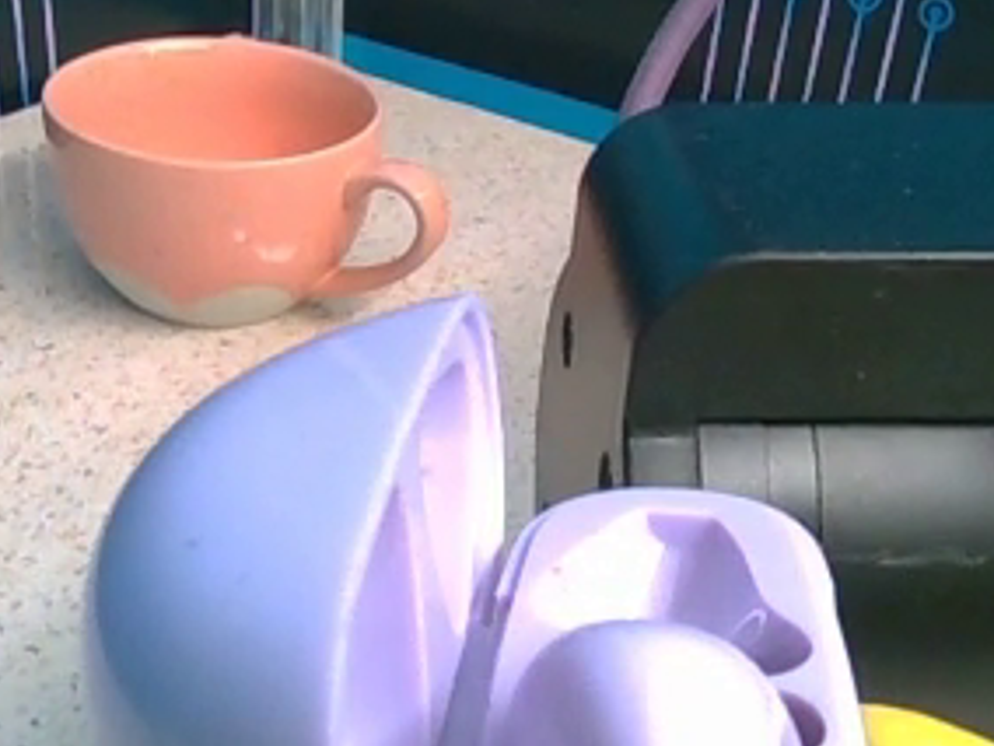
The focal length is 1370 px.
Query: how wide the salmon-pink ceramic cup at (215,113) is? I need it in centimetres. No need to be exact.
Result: 11 centimetres or so.
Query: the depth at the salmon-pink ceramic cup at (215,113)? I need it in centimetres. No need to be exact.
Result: Close to 53 centimetres.
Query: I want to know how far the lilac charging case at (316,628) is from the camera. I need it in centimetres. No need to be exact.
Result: It's about 5 centimetres away.
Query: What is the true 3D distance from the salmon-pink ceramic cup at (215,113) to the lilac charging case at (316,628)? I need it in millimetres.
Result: 511 millimetres or so.
